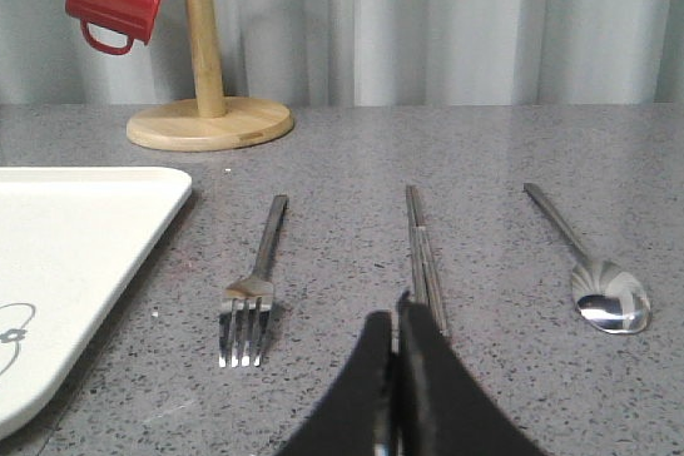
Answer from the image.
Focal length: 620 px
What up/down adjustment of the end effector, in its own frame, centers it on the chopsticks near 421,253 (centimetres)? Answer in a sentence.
The up/down offset of the chopsticks near 421,253 from the tool axis, in the gripper's frame, is 9.4 cm down.

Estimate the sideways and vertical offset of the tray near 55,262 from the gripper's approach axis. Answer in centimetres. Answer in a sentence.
The in-plane displacement from the gripper axis to the tray near 55,262 amounts to 19.0 cm to the left and 9.2 cm down.

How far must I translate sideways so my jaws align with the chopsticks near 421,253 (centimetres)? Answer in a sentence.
Compared with the fingertips, the chopsticks near 421,253 sits off to the side by 1.5 cm to the right.

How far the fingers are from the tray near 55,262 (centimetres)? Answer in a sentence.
Right now, the tray near 55,262 is 29.9 cm from the gripper tips.

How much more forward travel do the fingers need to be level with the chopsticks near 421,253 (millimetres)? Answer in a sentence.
The axial distance from the jaws to the chopsticks near 421,253 is 226 mm.

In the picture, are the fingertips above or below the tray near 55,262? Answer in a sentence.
In the picture, the fingertips are below the tray near 55,262.

